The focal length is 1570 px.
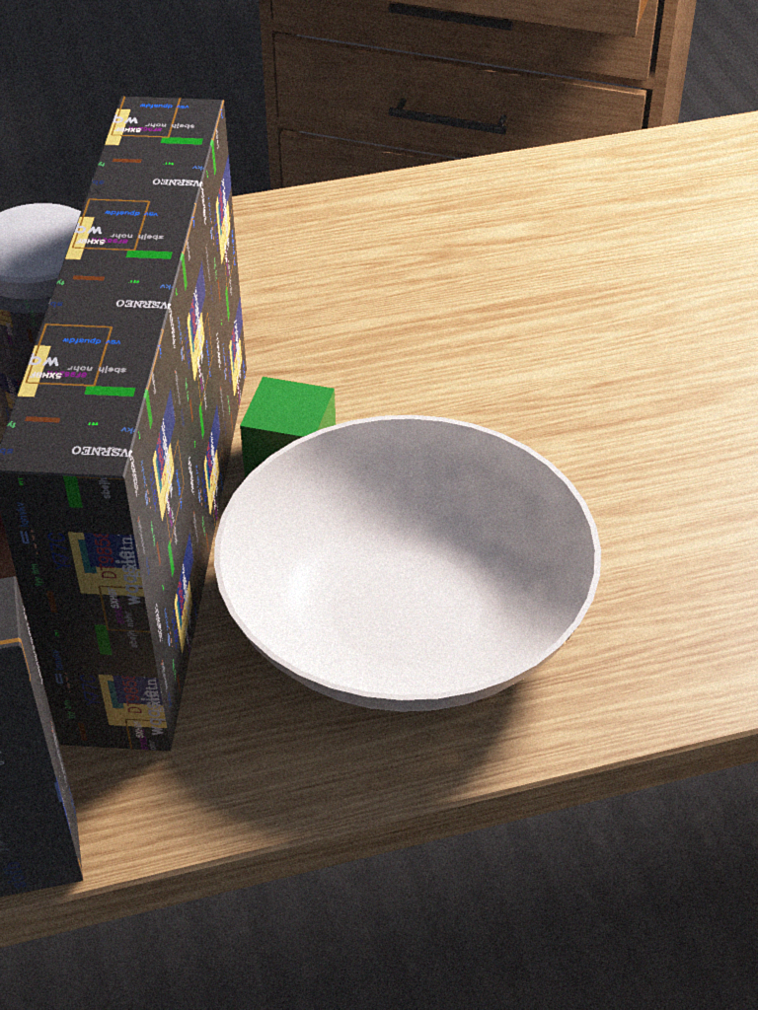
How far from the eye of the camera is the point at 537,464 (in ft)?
2.768

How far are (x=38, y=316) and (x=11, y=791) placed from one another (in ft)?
0.971

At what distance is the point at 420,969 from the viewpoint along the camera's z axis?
1428 millimetres

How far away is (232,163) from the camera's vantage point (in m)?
2.336

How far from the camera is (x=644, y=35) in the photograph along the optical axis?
1.873 m

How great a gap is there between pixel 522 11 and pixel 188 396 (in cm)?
109.6

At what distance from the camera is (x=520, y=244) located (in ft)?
3.488

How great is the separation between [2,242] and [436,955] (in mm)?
840

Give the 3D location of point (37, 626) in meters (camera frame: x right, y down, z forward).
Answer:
(-0.154, 0.055, 0.710)

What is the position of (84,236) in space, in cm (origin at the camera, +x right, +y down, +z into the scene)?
(-14.1, -12.9, 75.2)

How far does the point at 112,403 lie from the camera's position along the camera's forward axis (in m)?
0.668

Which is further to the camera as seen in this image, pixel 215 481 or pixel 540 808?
pixel 215 481

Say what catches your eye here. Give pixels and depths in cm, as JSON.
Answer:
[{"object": "box", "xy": [129, 427], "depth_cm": 65.8}]

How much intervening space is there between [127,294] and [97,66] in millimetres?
1940

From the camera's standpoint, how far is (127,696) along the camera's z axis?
743 millimetres

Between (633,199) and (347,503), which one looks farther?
(633,199)

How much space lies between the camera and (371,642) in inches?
32.14
